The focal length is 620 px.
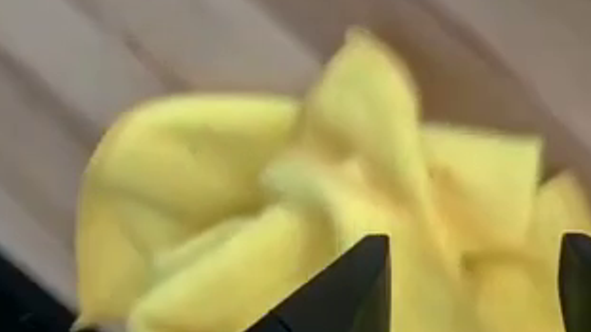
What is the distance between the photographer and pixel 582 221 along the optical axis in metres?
0.200

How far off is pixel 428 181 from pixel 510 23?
0.060m

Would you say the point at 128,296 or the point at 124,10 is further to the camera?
the point at 128,296

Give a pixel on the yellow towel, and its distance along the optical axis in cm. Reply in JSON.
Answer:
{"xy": [320, 222], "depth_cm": 18.4}

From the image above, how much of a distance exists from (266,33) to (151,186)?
0.075 meters

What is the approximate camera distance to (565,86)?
0.642 ft

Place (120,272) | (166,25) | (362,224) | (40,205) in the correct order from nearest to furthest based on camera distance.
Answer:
(362,224) < (166,25) < (120,272) < (40,205)

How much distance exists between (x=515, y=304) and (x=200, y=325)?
9.8 cm

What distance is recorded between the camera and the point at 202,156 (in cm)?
24.2

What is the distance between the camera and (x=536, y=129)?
205 mm

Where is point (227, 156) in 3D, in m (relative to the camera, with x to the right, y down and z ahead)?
(-0.024, -0.004, 0.238)

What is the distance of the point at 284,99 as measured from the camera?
0.229 metres

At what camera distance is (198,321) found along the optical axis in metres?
0.189

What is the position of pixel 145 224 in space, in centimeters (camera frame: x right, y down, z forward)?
(-5.8, 2.3, 26.4)

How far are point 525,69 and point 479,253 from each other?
6.4cm

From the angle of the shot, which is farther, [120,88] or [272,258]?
[120,88]

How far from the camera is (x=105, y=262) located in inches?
11.13

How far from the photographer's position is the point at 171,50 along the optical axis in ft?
0.827
